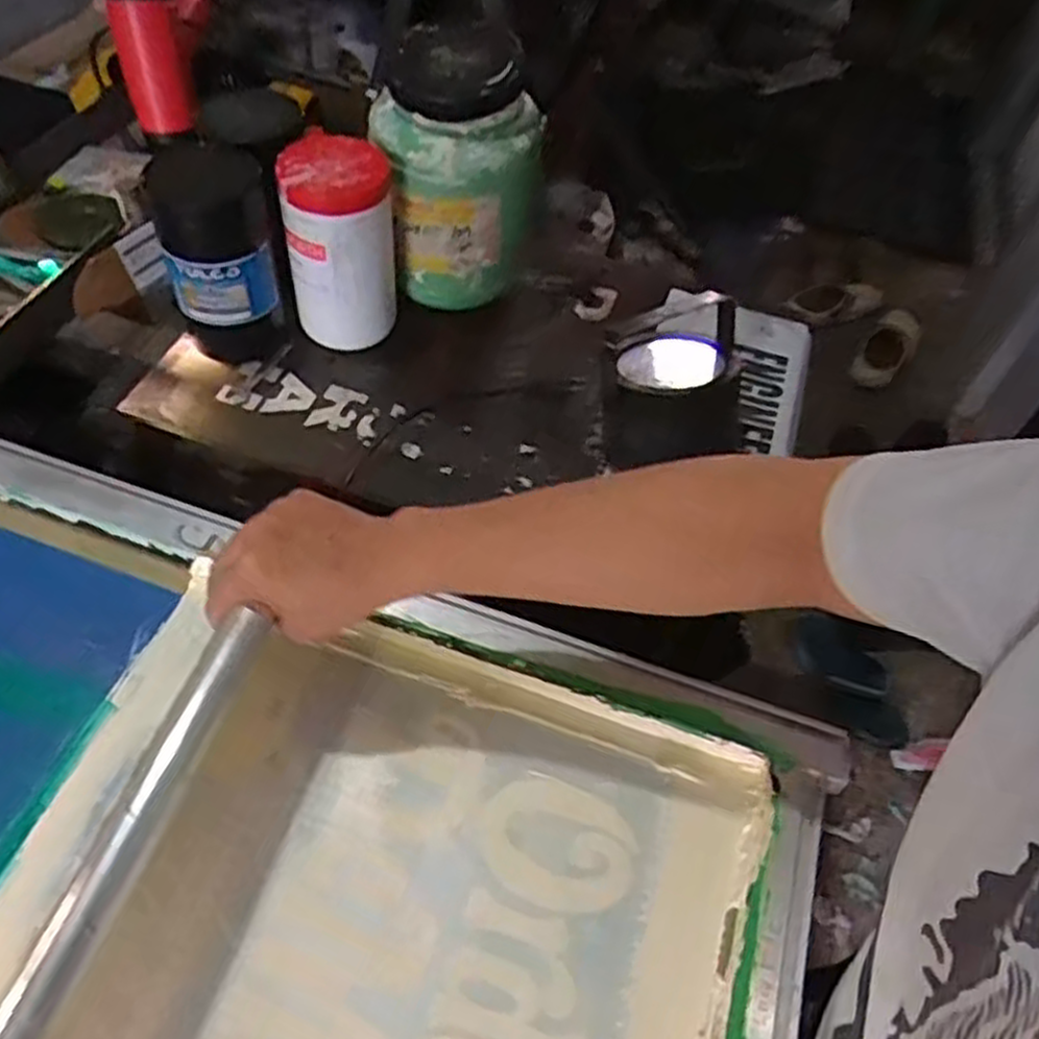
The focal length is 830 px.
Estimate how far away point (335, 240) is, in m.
0.700
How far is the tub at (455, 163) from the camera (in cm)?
76.4
